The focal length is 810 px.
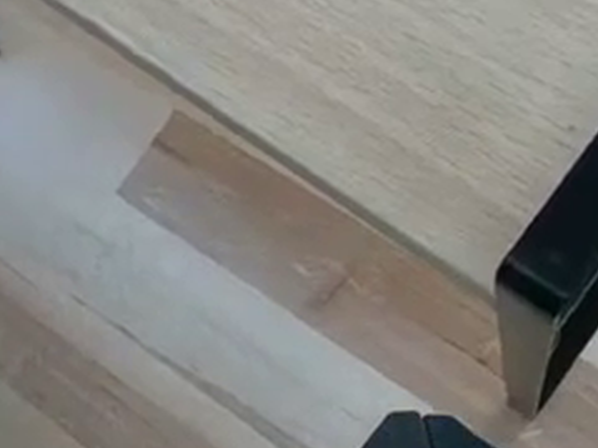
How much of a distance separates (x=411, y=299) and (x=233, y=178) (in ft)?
0.29

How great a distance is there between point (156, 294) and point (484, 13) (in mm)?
197

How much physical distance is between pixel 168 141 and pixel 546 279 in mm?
246

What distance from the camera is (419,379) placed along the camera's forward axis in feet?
0.95

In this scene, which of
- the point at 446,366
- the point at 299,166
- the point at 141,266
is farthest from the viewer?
the point at 141,266

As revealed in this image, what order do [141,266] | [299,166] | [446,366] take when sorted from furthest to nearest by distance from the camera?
1. [141,266]
2. [446,366]
3. [299,166]

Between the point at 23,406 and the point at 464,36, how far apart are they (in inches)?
9.42

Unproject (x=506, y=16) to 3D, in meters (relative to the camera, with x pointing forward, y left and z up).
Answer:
(0.165, -0.042, 0.041)

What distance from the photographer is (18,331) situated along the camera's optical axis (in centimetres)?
33.3

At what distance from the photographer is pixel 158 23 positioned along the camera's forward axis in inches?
7.20

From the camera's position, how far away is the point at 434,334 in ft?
0.97

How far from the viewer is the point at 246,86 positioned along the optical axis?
0.569ft

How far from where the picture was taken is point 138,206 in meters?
0.34

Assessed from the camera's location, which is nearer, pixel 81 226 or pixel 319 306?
pixel 319 306

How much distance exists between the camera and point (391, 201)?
0.16 meters

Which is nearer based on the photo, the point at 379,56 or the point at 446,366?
the point at 379,56

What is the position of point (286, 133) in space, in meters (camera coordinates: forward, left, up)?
(0.168, 0.002, 0.018)

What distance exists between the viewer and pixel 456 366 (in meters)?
0.29

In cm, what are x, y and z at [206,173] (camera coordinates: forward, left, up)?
(33.6, 3.7, 1.9)

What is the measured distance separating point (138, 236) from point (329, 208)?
0.08 metres

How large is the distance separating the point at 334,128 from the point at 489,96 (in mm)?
31

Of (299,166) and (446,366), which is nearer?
(299,166)

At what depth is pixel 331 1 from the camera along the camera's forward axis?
6.88 inches
